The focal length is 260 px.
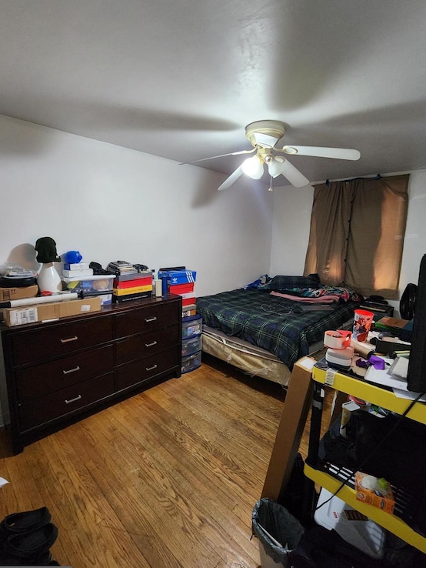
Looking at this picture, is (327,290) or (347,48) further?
(327,290)

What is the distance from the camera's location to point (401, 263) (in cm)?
335

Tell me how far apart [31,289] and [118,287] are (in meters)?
0.63

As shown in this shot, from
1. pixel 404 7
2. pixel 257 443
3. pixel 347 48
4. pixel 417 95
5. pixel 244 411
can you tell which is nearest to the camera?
pixel 404 7

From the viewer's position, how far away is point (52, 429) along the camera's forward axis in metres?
1.98

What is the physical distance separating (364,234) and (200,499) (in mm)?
3489

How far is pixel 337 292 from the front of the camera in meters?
3.49

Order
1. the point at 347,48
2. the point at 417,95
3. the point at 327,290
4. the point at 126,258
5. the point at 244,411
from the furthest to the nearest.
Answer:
the point at 327,290 → the point at 126,258 → the point at 244,411 → the point at 417,95 → the point at 347,48

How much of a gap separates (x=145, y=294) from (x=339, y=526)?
6.61 feet

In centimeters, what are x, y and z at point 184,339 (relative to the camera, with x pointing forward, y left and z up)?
(279, 30, -58)

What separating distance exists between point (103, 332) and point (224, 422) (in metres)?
1.19

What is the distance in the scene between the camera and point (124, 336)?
2210 millimetres

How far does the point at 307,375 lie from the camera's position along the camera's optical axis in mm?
1101

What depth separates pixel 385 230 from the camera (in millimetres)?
3386

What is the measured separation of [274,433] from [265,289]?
2220 mm

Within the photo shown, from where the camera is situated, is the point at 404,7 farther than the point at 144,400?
No

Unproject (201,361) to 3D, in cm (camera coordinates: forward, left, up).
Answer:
(308, 14, -89)

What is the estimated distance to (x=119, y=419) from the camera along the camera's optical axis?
2116 millimetres

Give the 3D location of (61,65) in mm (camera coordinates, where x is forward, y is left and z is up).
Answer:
(1263, 767, 1107)

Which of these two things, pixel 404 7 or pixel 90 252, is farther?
pixel 90 252

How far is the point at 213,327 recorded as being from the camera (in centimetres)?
297

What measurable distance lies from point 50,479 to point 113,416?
58 centimetres

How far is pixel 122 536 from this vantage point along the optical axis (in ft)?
4.33
